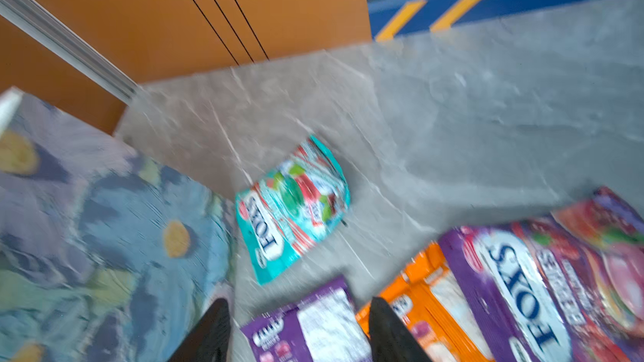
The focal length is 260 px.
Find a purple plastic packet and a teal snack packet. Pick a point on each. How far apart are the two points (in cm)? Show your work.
Purple plastic packet: pixel (310, 347), depth ≈ 27.0 cm
Teal snack packet: pixel (292, 206), depth ≈ 34.2 cm
Gap across the image ≈ 12.8 cm
Depth gap = 34.2 - 27.0 = 7.2 cm
Straight-line distance = √(gap across the image² + depth gap²) = √(12.8² + 7.2²) = 14.7 cm
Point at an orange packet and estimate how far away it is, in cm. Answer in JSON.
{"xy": [426, 299], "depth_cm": 24.7}
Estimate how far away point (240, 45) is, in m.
0.510
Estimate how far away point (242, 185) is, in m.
0.423
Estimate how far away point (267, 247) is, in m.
0.339
